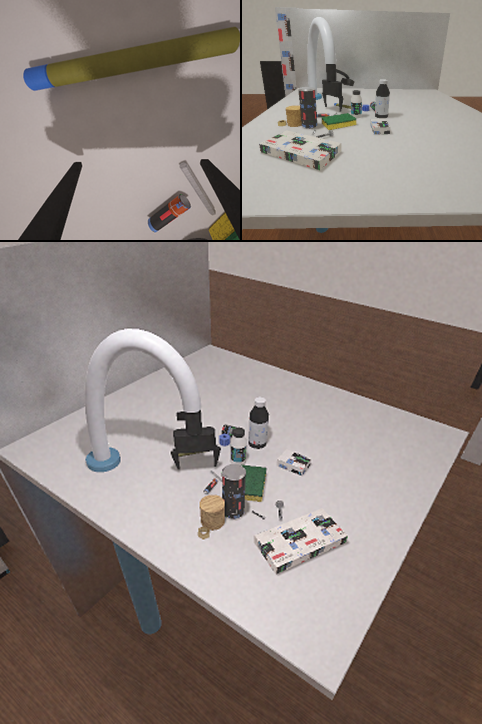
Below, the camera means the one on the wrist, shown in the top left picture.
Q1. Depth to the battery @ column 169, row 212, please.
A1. 15.3 centimetres

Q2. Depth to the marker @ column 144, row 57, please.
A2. 8.3 centimetres

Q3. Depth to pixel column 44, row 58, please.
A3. 9.8 centimetres

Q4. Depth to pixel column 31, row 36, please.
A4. 9.2 centimetres

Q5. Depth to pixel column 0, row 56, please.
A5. 9.8 centimetres

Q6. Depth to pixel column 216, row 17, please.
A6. 8.4 centimetres

